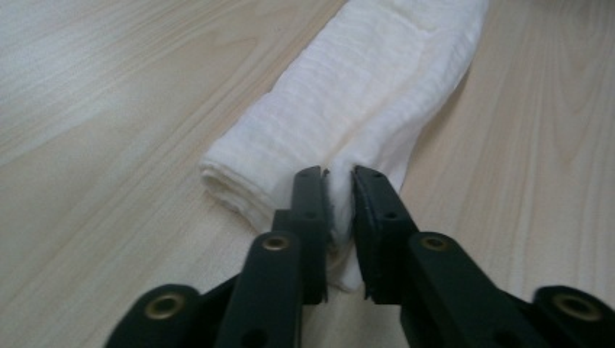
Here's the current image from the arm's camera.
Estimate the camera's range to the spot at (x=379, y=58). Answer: 0.159 m
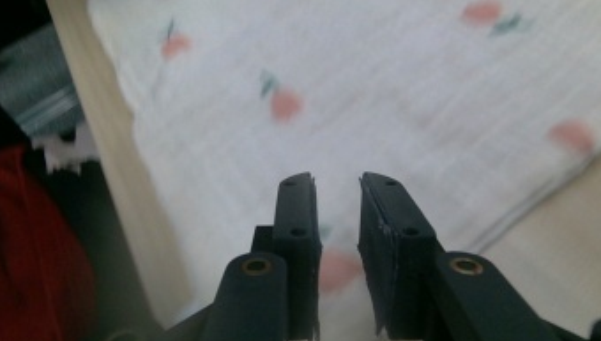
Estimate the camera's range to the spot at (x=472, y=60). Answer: 0.175 m
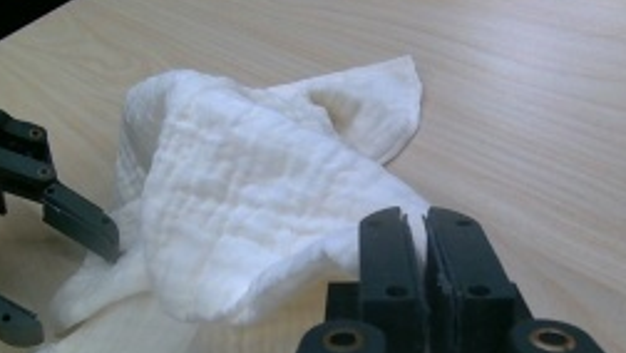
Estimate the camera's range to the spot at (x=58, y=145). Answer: 0.365 m
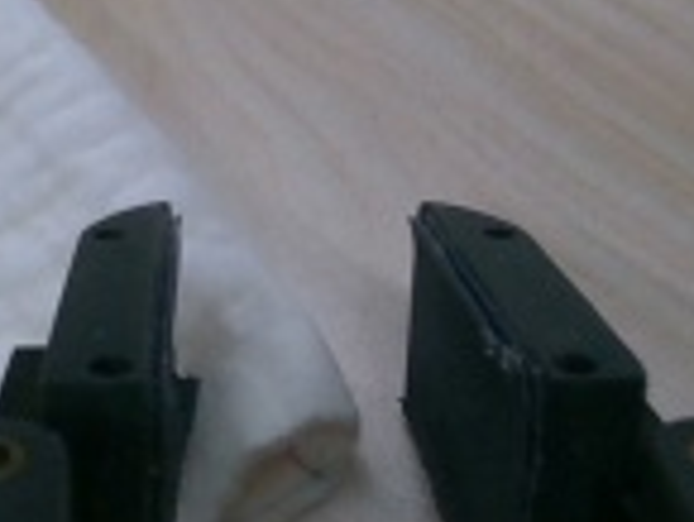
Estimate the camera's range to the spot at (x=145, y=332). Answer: 0.075 m
